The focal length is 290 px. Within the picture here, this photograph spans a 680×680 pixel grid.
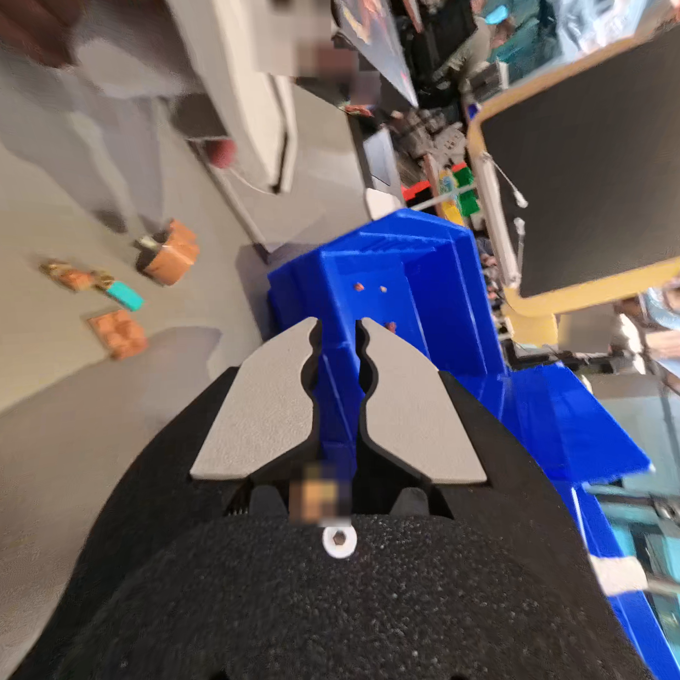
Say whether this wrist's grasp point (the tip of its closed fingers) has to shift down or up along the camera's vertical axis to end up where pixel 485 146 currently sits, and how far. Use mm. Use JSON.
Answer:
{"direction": "up", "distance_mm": 293}

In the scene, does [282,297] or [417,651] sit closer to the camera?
[417,651]

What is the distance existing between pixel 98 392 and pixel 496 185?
1.774 feet

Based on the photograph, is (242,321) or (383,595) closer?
(383,595)

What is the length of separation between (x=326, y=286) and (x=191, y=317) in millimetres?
90

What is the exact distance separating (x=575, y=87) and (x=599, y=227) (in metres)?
0.196

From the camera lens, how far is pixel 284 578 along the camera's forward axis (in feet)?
0.148

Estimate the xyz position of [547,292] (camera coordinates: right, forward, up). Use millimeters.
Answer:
(340, 468, 78)

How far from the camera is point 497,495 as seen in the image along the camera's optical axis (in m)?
0.061

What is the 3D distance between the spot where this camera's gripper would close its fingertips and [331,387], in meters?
0.074

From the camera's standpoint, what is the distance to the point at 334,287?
0.616 ft

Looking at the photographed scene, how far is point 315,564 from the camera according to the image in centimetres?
4.7

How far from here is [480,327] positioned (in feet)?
1.349

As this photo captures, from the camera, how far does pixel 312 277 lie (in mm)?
190

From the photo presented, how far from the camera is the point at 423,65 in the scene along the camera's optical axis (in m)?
2.852

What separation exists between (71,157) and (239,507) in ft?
0.653

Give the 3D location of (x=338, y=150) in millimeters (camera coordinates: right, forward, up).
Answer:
(-3, 398, 264)

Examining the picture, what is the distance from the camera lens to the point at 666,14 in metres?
3.450

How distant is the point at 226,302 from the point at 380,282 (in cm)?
20.7

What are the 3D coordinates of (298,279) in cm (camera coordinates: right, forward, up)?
(-2.9, 19.7, 4.2)

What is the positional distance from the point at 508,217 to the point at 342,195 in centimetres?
27.7

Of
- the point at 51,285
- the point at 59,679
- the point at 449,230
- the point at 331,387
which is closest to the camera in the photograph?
the point at 59,679

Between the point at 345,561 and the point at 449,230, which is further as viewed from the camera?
the point at 449,230

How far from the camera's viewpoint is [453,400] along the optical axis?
0.084 meters

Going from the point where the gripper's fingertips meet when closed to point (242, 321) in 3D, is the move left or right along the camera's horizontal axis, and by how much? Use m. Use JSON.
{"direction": "left", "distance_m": 0.074}

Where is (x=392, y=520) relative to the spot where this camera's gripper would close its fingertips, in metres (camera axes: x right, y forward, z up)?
(0.010, -0.092, -0.042)

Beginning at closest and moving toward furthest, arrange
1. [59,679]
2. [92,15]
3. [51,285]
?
[59,679] < [92,15] < [51,285]
